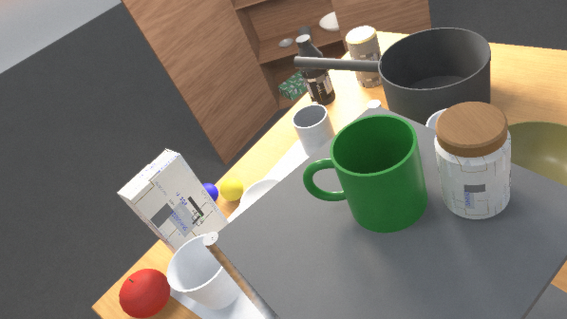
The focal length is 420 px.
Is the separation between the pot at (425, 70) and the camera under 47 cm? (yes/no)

no

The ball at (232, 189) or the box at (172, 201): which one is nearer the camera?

the box

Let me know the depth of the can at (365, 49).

around 84.0 cm

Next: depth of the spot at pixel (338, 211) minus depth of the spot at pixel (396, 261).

around 6.5 cm

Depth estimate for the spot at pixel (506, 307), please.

around 31.4 cm

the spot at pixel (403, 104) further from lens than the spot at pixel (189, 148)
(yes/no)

no

